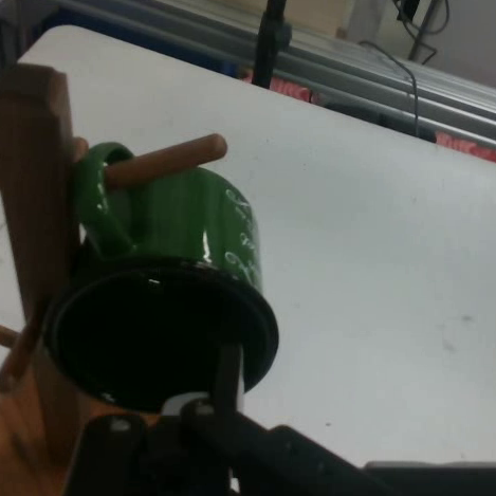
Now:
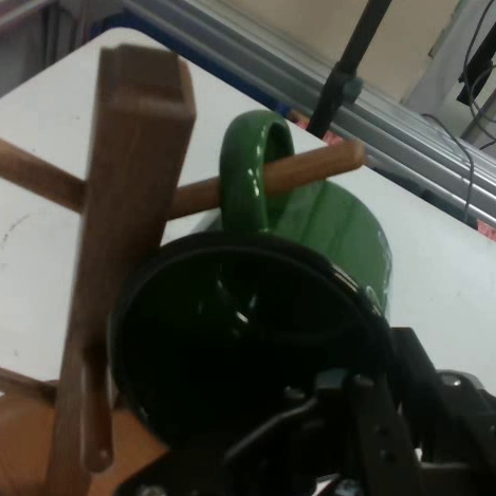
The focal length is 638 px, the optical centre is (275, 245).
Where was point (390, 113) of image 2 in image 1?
[329, 49]
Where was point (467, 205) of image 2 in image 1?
[417, 118]
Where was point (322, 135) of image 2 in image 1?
[267, 85]
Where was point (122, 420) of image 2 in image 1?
hidden
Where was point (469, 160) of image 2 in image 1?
[410, 76]
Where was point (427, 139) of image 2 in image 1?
[368, 65]
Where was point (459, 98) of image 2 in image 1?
[398, 17]
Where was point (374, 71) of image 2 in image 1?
[304, 12]
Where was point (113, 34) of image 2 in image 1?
[51, 33]
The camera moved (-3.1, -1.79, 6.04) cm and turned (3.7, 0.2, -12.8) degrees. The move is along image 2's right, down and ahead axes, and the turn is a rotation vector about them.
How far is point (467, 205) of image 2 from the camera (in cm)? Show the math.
Match in image 1: (417, 118)
Lens distortion: small
With the camera's turn undone = (417, 118) rotated by (-3.7, -0.2, 12.8) degrees = (433, 194)
Disparity in x = 433 - 467 = -34 px
Pixels from centre = 433 - 275 = 158 px
Depth = (focal length * move right - pixels from centre * move ahead) / disparity = (638 * (-3.1) - 158 * 6.04) / (-34) = (-1977.8 - 954.32) / (-34) = -2932.12 / (-34) = 86.2 cm
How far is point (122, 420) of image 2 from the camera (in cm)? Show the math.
Match in image 1: hidden, so can't triangulate
Depth ~ 42.6 cm
